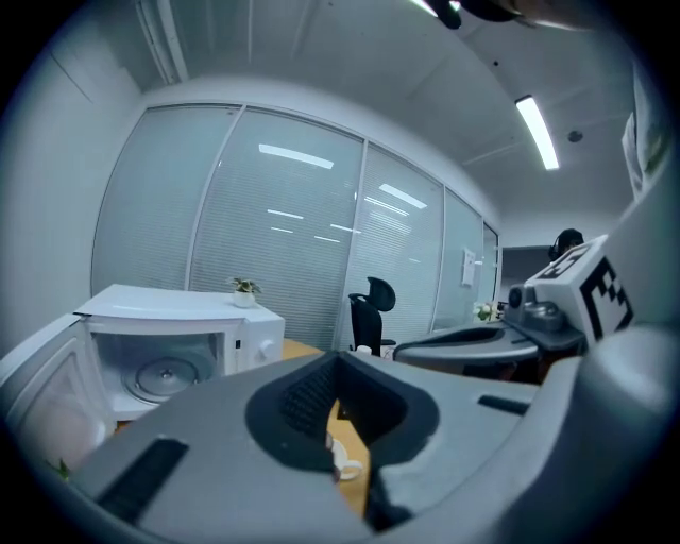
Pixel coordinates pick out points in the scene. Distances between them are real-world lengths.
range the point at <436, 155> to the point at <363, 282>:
2021 millimeters
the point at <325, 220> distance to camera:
1136 millimeters
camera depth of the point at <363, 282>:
1247 millimeters
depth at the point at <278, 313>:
1032 millimeters
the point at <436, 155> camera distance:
1671 millimeters
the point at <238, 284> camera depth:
375 millimeters
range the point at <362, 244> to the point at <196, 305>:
1115 millimeters
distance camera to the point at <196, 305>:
310 millimeters
